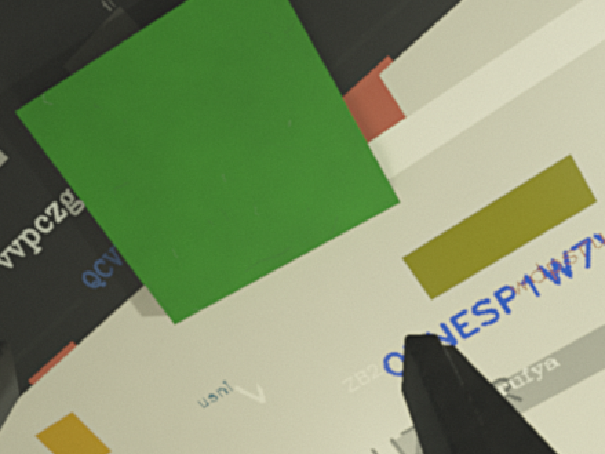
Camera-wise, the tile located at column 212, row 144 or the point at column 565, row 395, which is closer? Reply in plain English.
Between the tile located at column 212, row 144 and the point at column 565, row 395, the one more in the foreground is the tile located at column 212, row 144.
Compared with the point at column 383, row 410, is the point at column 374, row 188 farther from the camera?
no
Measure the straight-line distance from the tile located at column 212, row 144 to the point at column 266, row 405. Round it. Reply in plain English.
The estimated distance from the point at column 266, row 405 to the tile located at column 212, row 144 is 5 inches.
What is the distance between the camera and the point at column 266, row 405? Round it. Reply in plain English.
Looking through the camera, the point at column 266, row 405 is about 10 inches away.
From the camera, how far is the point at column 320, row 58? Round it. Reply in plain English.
Looking through the camera, the point at column 320, row 58 is about 8 inches away.
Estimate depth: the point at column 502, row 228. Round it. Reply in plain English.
The point at column 502, row 228 has a depth from the camera of 9 inches.
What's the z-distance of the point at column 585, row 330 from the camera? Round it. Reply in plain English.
In this image, the depth of the point at column 585, row 330 is roughly 10 inches.
